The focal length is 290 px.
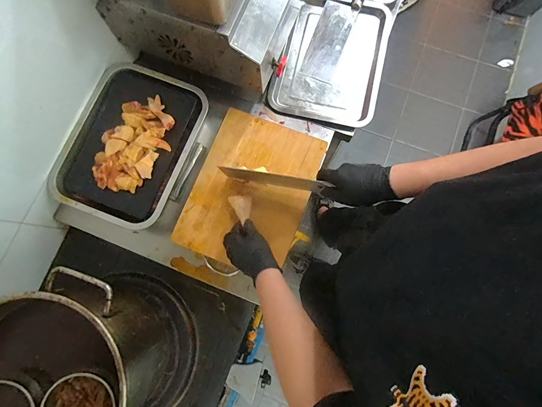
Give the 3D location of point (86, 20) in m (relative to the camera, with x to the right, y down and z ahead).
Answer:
(-0.367, -0.363, 0.575)

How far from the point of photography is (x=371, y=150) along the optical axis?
1470 millimetres

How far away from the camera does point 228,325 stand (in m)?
0.708

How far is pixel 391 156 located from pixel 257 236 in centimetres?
112.3

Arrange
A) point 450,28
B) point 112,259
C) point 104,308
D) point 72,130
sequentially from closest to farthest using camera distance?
point 104,308 → point 72,130 → point 112,259 → point 450,28

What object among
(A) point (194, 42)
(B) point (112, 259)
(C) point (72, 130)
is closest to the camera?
(A) point (194, 42)

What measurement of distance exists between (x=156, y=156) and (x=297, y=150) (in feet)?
1.048

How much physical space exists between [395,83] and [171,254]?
151.0cm

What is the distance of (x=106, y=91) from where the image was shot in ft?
2.189

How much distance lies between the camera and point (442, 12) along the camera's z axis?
1.599 m

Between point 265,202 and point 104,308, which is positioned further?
point 265,202

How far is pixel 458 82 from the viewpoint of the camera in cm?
151.9

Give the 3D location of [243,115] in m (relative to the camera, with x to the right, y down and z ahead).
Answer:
(-0.065, -0.207, 0.682)

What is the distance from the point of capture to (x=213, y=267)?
648 mm

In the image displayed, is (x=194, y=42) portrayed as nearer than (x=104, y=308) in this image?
No

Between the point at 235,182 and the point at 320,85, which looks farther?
the point at 320,85

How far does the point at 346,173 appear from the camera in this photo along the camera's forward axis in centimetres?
51.9

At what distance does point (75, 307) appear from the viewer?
45.2 cm

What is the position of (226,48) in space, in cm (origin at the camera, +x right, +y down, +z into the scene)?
(-8.3, -29.3, 54.5)

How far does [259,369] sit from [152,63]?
0.814 meters

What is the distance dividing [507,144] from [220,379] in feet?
2.441

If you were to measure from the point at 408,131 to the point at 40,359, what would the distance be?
1742mm

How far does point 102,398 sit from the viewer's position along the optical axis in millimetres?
496
